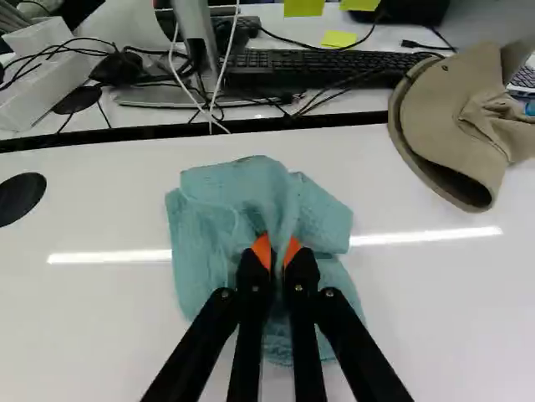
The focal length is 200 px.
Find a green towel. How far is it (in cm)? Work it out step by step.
Location: (223, 204)
Endpoints: (172, 252), (350, 233)
Span in pixels = √((350 − 172)² + (252 − 233)²) = 179 px
Real span ≈ 17.6 cm
Distance from the camera = focal length × real span / span in pixels = 200 × 17.6 / 179 = 19.7 cm
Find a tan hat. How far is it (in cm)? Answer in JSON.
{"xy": [457, 129], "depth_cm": 28.7}
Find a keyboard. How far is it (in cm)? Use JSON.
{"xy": [253, 69], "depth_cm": 34.5}
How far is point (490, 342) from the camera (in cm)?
17.1
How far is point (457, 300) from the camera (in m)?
0.19
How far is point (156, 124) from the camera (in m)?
0.32
